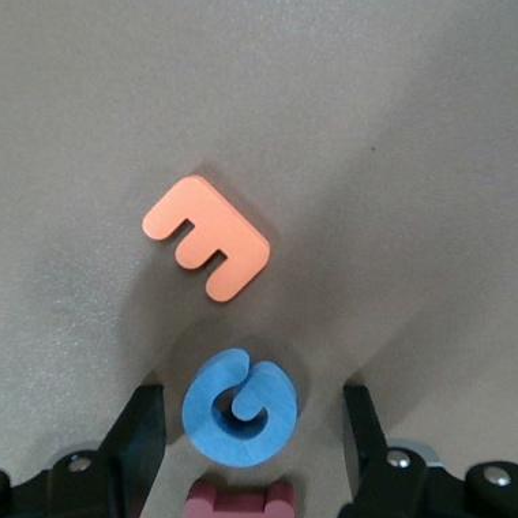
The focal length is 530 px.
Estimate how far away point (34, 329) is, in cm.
15.1
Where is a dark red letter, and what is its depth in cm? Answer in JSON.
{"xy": [240, 511], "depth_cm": 15.0}
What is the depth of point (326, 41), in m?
0.14
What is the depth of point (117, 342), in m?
0.15
